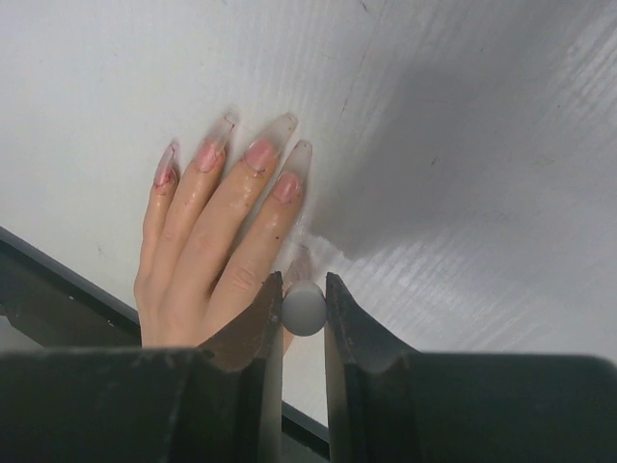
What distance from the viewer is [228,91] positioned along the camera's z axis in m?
0.135

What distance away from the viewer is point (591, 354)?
13.4cm

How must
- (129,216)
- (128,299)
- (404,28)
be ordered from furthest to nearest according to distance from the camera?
(128,299) > (129,216) > (404,28)

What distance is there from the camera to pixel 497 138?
0.107 meters

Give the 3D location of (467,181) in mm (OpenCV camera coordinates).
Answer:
(49, -17, 118)

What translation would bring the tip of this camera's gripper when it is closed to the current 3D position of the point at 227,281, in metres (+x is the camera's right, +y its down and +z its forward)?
(-0.033, 0.001, 0.008)

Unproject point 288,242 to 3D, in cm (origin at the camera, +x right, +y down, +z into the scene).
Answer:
(-0.9, 0.3, 16.2)

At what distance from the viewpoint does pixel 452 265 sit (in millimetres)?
137

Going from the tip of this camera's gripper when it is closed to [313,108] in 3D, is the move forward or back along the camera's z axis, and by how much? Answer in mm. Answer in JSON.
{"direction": "back", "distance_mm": 24}

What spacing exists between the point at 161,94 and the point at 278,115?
0.052m

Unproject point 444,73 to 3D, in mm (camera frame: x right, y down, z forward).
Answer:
(38, -45, 104)

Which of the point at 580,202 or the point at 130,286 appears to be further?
the point at 130,286

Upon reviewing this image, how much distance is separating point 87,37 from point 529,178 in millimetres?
169

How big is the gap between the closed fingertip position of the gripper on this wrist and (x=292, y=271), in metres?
0.024

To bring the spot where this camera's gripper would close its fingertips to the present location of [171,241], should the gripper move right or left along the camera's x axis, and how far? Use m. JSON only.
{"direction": "left", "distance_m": 0.060}

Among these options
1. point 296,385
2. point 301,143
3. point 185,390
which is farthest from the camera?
point 296,385

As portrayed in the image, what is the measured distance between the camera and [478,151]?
111 millimetres

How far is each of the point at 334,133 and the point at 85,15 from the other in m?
0.107

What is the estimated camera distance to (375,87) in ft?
0.371

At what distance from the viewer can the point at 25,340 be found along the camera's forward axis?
392 mm

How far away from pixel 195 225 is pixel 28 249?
0.690ft

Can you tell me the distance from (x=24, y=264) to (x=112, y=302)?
87 mm

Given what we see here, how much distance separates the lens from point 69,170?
0.663 feet

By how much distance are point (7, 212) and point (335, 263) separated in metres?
0.248

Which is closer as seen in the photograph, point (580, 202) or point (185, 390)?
point (185, 390)

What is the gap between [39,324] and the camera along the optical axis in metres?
0.351

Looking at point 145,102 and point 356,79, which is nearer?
point 356,79
